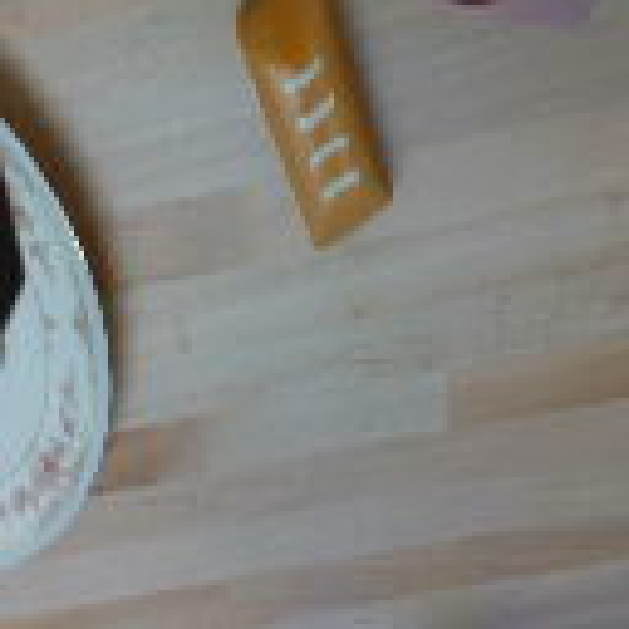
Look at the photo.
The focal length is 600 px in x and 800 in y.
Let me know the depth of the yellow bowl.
This photo doesn't show any yellow bowl.

For the log: distance between the white platter at <51, 371> and point <71, 366>?
0.017m

